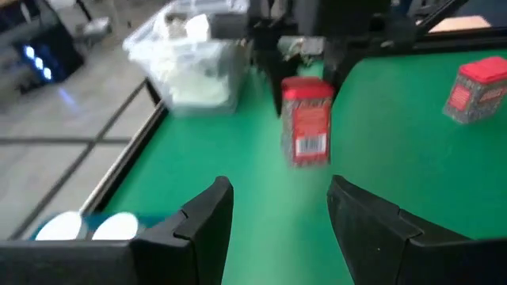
The lateral correction needed for the red lid @ (486, 70) is to the right.
Ignoring sideways offset, the red lid @ (486, 70) is ahead of the fingertips along the gripper's axis by 292 mm.
